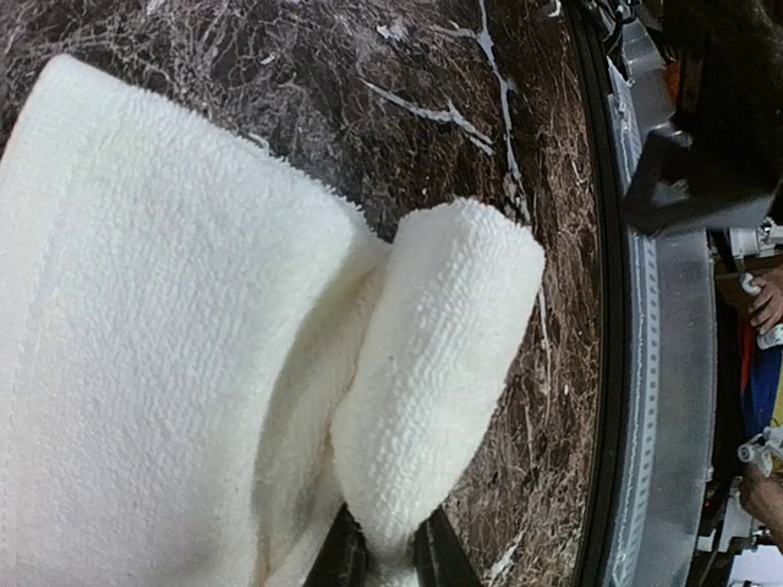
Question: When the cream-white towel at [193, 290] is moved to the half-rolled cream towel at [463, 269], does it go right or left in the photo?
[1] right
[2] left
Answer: 1

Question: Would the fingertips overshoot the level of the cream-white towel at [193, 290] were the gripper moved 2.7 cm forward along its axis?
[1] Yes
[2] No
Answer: 1

